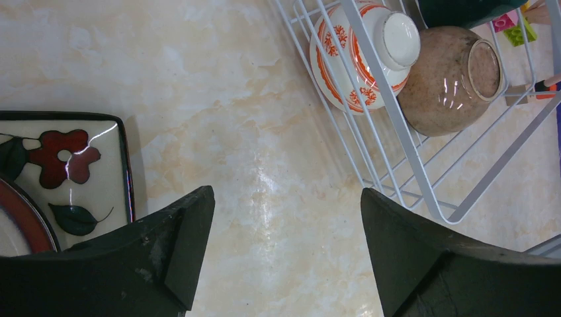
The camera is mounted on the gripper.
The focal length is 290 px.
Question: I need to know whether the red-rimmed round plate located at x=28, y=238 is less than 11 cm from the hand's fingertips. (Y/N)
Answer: N

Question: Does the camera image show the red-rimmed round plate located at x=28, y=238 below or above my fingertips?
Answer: below

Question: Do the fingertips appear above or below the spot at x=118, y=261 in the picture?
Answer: above

